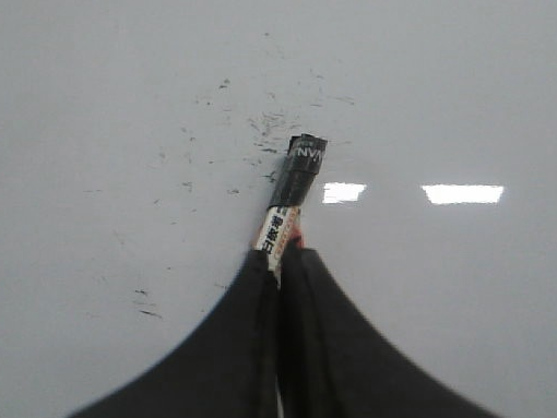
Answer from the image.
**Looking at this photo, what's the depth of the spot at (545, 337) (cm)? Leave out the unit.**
31.7

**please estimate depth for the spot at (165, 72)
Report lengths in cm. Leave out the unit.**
32.8

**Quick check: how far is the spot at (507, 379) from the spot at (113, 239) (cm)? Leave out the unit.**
24.3

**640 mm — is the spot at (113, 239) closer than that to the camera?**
yes

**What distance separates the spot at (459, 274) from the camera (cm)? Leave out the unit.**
31.9

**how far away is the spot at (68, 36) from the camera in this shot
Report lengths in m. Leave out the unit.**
0.329

